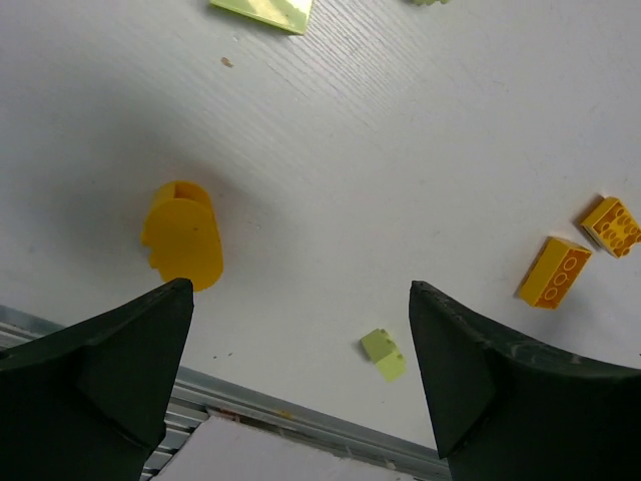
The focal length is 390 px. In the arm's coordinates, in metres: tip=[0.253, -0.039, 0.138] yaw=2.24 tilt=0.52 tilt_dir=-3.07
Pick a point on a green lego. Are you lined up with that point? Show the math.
Green lego: at (379, 346)
Spot straight below the gripper: (247, 188)
Offset right in the image ≈ 0.099 m
Offset up in the image ≈ -0.144 m
Image right, in the arm's axes = (cos(yaw), sin(yaw)) = (cos(2.24), sin(2.24)) = (-0.620, 0.784)
Image up, in the arm's axes = (-sin(yaw), cos(yaw)) = (-0.784, -0.620)
Move = offset right × image right + offset up × image up = 0.099 × (-0.620, 0.784) + (-0.144) × (-0.784, -0.620) = (0.052, 0.167) m
New position = tip + move = (0.253, -0.039) + (0.052, 0.167) = (0.305, 0.128) m
Length of the move = √(0.052² + 0.167²) = 0.175 m
Lined up (within 0.02 m)? 0.175 ≥ 0.02, so no
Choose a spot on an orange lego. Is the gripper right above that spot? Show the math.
Orange lego: at (562, 261)
Spot straight below the gripper: (247, 188)
Offset right in the image ≈ 0.265 m
Offset up in the image ≈ -0.084 m
Image right, in the arm's axes = (cos(yaw), sin(yaw)) = (cos(2.24), sin(2.24)) = (-0.620, 0.784)
Image up, in the arm's axes = (-sin(yaw), cos(yaw)) = (-0.784, -0.620)
Move = offset right × image right + offset up × image up = 0.265 × (-0.620, 0.784) + (-0.084) × (-0.784, -0.620) = (-0.098, 0.260) m
New position = tip + move = (0.253, -0.039) + (-0.098, 0.260) = (0.155, 0.221) m
Length of the move = √((-0.098)² + 0.260²) = 0.278 m
Lined up (within 0.02 m)? 0.278 ≥ 0.02, so no
